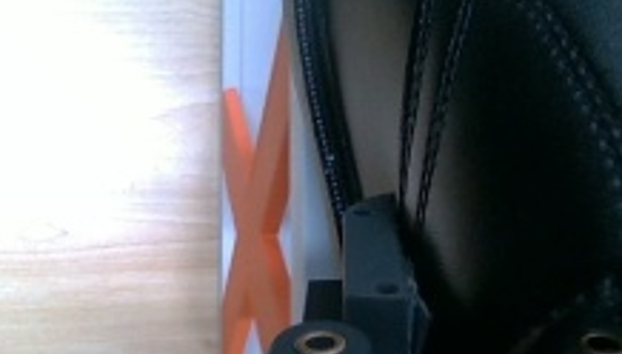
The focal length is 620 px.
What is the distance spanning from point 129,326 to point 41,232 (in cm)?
6.1

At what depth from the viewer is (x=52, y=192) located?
305 mm

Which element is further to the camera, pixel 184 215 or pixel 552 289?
pixel 184 215

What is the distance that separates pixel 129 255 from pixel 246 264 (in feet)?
0.28

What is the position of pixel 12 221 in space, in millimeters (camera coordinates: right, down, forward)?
(-139, 22, 301)

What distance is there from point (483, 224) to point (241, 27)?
26.6 centimetres

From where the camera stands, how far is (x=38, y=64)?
0.31 m

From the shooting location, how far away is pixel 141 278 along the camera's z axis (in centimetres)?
31.2

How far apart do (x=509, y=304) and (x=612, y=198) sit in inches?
0.71

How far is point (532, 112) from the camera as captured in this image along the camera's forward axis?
7.7 cm

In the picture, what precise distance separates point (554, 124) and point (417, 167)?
0.078ft

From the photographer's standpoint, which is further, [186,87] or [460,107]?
[186,87]

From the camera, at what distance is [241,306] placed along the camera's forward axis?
26.4 centimetres

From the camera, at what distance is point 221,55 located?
12.97 inches

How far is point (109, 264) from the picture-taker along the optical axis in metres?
0.31

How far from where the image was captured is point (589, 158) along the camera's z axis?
0.233 feet

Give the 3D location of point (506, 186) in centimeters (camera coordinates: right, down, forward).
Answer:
(2.5, 0.1, 7.8)

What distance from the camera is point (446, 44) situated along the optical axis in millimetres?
88

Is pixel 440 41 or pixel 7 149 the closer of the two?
pixel 440 41

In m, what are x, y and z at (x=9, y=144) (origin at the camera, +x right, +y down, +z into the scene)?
(-0.139, -0.014, 0.302)

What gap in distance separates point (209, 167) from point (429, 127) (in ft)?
0.80
